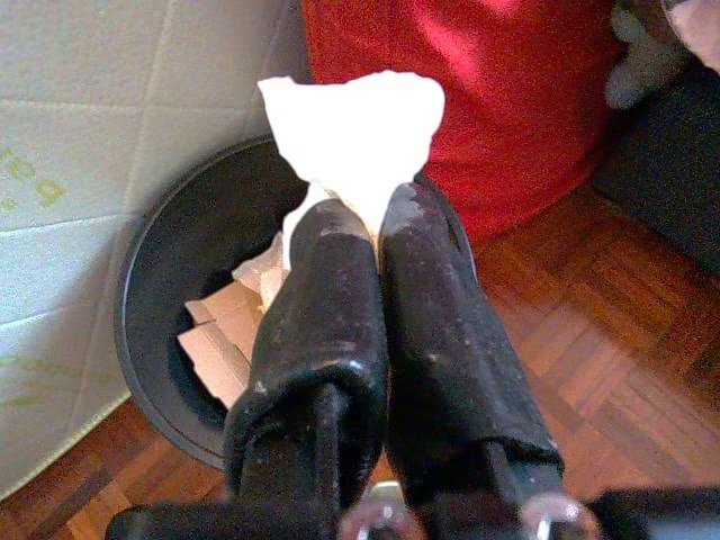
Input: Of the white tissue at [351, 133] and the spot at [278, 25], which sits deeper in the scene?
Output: The spot at [278, 25]
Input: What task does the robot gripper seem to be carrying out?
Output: Throwing something away in a bin
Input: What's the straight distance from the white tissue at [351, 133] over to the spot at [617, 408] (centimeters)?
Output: ~60.7cm
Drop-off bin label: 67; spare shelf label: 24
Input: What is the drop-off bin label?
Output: 67
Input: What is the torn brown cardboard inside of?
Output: A round black bin
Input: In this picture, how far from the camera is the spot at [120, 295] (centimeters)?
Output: ~35.9cm
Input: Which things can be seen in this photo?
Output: Black gripper fingers, crumpled white paper or tissue, black bin, cardboard pieces, red object, wooden floor, white quilted surface
